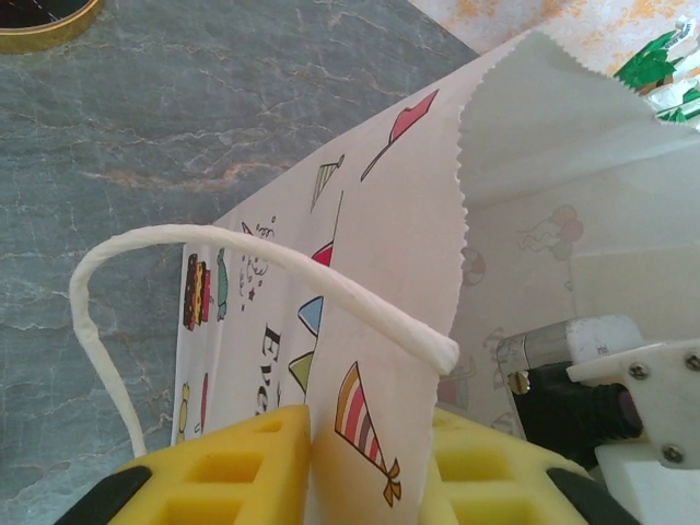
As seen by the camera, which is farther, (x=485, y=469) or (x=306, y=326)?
(x=306, y=326)

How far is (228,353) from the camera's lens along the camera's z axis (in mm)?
174

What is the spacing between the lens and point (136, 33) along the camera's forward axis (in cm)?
30.8

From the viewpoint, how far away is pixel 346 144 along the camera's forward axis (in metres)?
0.104

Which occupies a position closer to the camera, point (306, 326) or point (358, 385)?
point (358, 385)

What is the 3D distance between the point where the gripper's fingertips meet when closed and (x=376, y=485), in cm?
2.7

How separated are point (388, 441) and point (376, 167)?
5.1cm

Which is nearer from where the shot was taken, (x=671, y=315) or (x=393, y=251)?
(x=393, y=251)

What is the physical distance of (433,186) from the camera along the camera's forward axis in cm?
6.8

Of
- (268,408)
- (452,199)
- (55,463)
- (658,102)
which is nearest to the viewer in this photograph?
(452,199)

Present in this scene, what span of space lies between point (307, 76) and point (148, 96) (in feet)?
0.471

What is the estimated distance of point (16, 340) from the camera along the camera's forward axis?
0.805 feet

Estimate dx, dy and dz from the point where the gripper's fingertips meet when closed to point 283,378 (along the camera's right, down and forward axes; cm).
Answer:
(-1.8, -0.4, 2.2)

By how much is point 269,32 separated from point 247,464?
38.4 centimetres

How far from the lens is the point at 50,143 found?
0.883 feet

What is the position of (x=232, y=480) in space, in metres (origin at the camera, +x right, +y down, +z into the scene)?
(-0.019, 0.036, 0.071)

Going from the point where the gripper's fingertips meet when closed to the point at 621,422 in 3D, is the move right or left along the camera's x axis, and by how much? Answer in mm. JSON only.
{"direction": "right", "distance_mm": 54}

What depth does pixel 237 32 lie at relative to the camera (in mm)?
354

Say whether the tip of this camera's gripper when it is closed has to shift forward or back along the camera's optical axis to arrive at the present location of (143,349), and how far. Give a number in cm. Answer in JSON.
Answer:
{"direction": "forward", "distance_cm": 18.7}

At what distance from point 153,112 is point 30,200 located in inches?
3.98

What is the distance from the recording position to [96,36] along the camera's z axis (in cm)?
29.3

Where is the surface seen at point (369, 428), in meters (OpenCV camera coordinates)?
(0.004, 0.027, 0.070)

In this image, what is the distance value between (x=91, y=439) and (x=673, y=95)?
440 mm

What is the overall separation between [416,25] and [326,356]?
493 mm

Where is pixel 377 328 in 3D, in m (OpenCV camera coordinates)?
(0.005, 0.010, 0.068)

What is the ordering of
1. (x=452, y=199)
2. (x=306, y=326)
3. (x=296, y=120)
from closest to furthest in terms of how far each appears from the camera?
1. (x=452, y=199)
2. (x=306, y=326)
3. (x=296, y=120)

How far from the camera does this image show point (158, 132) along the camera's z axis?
306mm
